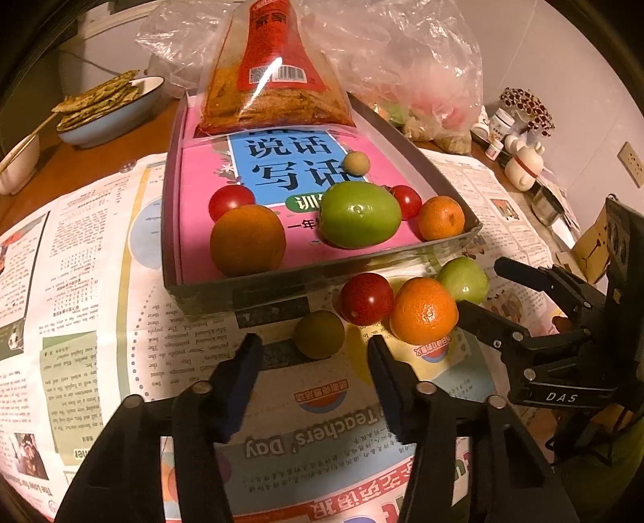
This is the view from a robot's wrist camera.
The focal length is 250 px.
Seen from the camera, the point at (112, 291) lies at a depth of 12 cm.
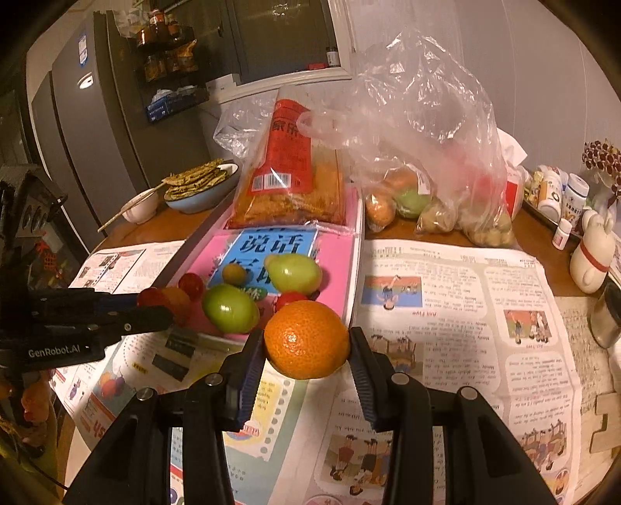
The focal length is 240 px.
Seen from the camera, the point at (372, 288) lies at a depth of 24 cm.
